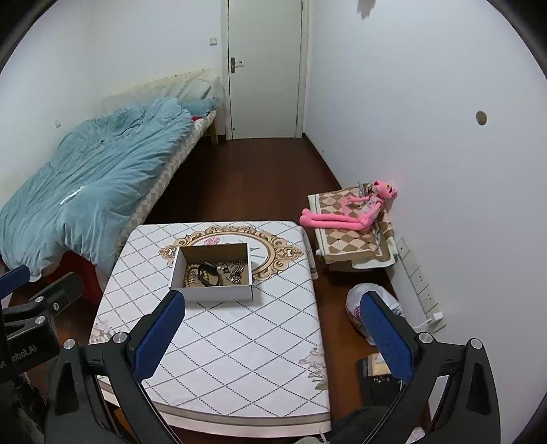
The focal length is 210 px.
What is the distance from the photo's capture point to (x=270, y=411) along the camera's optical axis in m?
0.286

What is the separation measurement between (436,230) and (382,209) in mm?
355

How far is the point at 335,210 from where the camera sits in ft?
3.444

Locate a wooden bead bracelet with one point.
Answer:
[190, 275]

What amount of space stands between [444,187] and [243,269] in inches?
27.61

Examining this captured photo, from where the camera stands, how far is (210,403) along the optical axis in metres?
0.290

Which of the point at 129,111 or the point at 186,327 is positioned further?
the point at 129,111

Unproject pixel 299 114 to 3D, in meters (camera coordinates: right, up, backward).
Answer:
(0.327, 1.407, -2.217)

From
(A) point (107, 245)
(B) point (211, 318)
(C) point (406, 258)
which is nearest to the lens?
(B) point (211, 318)

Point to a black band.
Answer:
(208,273)

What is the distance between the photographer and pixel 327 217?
995mm

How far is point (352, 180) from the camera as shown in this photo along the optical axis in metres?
1.288

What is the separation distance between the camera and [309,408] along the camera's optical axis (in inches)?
11.38

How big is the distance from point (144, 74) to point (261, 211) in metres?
2.197

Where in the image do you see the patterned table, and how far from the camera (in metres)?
(239, 348), 0.381 metres

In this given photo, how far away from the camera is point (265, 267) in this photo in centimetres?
53.3

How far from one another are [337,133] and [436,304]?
1344 millimetres

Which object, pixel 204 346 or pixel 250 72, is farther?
pixel 250 72

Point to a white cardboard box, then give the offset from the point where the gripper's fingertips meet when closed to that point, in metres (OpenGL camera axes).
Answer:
(211, 293), offset (-0.130, -0.094, -0.297)

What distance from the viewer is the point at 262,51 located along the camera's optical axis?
1.640m

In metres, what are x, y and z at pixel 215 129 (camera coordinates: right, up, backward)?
(-0.644, 1.179, -2.155)
